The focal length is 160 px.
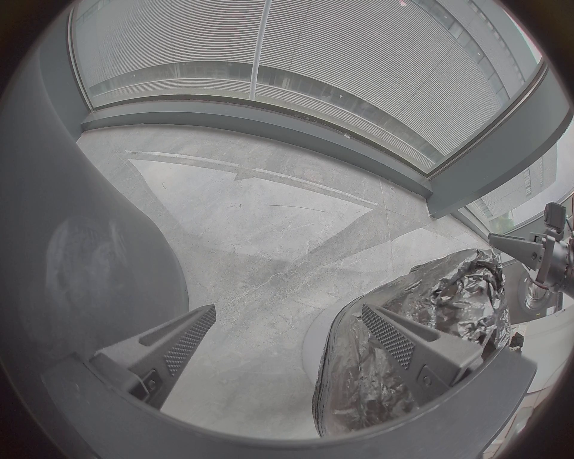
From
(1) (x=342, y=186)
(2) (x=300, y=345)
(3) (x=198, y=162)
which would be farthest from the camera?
(1) (x=342, y=186)

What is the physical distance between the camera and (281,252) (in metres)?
0.280

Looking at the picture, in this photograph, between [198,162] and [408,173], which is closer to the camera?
[198,162]

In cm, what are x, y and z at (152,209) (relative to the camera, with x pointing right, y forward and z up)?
(-26.3, 24.2, 4.3)

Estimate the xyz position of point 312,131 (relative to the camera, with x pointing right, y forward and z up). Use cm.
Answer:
(6.7, 36.0, 26.2)

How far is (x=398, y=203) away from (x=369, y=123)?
260 mm

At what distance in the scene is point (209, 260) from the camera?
0.244 m

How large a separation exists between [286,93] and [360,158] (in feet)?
0.890

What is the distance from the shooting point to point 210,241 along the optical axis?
0.255 m

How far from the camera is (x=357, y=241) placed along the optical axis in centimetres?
32.9

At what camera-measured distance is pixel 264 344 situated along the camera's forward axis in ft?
0.717

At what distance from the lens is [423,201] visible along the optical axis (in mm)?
473

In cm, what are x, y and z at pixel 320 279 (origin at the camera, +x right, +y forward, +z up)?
(6.2, 28.1, -9.1)

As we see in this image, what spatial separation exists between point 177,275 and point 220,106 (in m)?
0.417

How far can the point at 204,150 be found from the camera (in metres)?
0.314

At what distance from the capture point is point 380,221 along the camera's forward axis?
0.370 meters

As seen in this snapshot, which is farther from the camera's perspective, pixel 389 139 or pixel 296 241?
pixel 389 139

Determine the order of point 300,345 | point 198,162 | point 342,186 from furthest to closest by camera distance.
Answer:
point 342,186 → point 198,162 → point 300,345

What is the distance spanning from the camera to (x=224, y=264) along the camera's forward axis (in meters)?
0.248

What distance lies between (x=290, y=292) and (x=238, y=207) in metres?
0.183

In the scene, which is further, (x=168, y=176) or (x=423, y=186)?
(x=423, y=186)

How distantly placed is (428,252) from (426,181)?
0.274 m

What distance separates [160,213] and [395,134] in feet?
2.153
